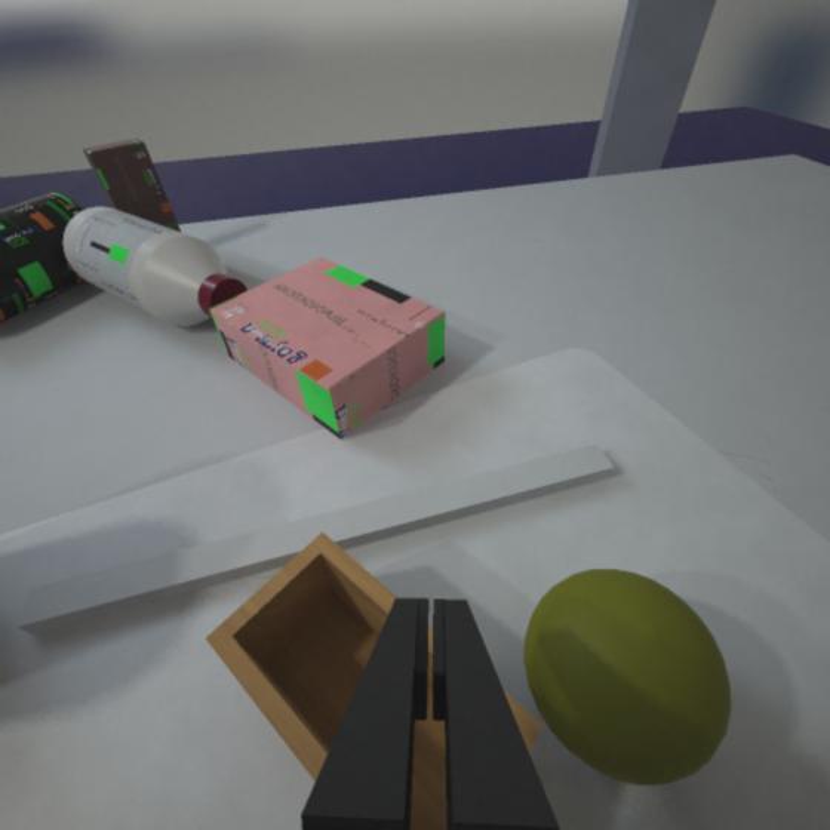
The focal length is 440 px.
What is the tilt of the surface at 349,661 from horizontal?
0 deg
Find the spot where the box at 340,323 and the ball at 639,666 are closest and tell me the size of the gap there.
0.132 meters
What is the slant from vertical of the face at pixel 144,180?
0 deg
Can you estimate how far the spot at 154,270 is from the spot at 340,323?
0.135 meters
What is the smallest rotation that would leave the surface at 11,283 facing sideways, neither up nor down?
3 deg
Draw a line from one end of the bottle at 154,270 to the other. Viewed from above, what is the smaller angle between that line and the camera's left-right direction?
35 deg
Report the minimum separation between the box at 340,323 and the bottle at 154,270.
0.008 meters
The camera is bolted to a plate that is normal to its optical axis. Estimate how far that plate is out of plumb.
45 deg
